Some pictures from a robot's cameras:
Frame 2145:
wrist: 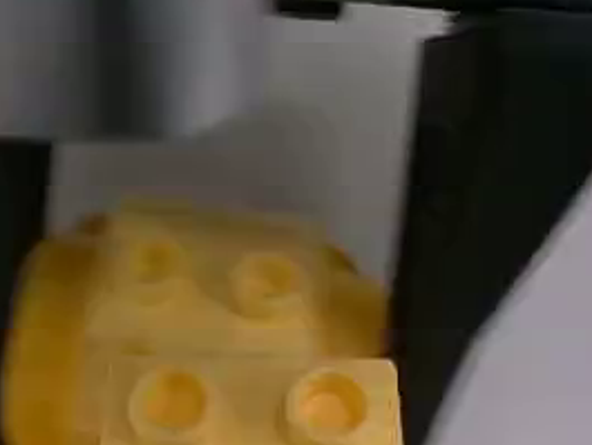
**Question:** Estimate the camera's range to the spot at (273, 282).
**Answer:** 12.3 centimeters

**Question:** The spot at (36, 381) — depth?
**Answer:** 11.9 centimeters

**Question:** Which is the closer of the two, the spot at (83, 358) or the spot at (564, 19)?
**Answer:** The spot at (564, 19)

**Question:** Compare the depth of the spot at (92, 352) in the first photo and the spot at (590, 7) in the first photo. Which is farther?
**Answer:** The spot at (92, 352) in the first photo

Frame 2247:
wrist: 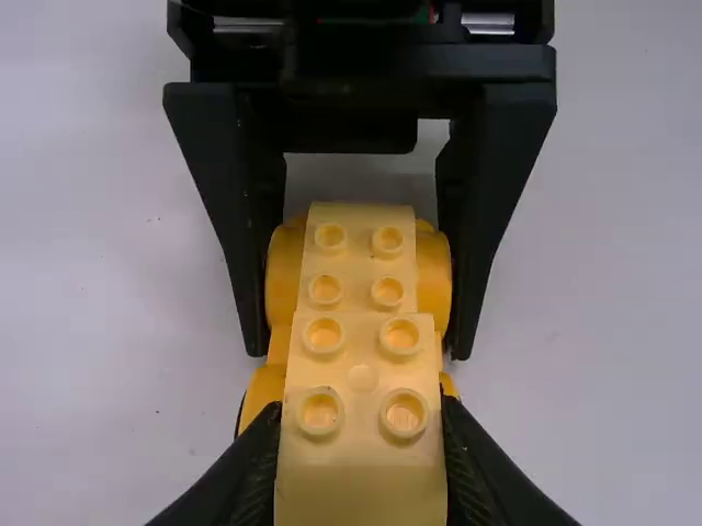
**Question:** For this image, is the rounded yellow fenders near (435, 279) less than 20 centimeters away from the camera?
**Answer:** Yes

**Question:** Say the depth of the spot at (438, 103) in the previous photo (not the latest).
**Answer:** 11.4 centimeters

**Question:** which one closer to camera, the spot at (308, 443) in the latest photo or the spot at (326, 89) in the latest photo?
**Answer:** The spot at (308, 443) in the latest photo

